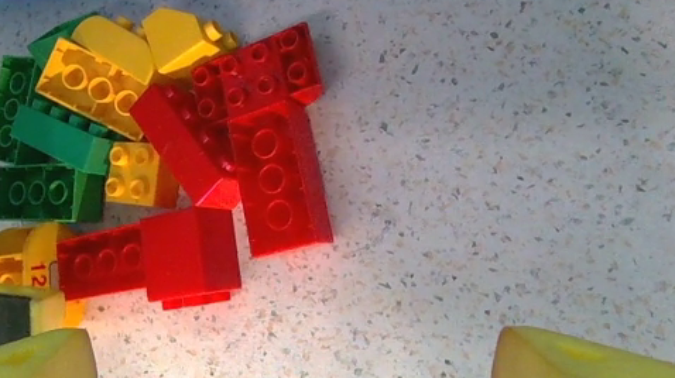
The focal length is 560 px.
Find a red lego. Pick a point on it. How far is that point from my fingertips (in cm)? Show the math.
Where the fingertips would meet: pixel (292, 356), depth: about 9.3 cm
Red lego: pixel (189, 250), depth: about 24.2 cm
Forward = object depth - fingertip depth = 24.2 - 9.3 = 14.9 cm
Right of the fingertips: about -4.3 cm
Down from the fingertips: about 0.9 cm
Total distance = sqrt(forward^2 + right^2 + down^2) = sqrt(14.9^2 + (-4.3)^2 + 0.9^2) = 15.5 cm
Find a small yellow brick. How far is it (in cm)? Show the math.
Pixel: (139, 179)
Edges: (140, 205), (145, 145)
Size in pixels = sqrt((145 - 140)^2 + (205 - 145)^2) = 60 px
Physical size: about 3.0 cm
Depth = focal length * physical size / size in pixels = 560 * 3.0 / 60 = 28.0 cm
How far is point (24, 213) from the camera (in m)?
0.308
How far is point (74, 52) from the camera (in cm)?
29.3
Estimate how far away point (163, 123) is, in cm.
25.9
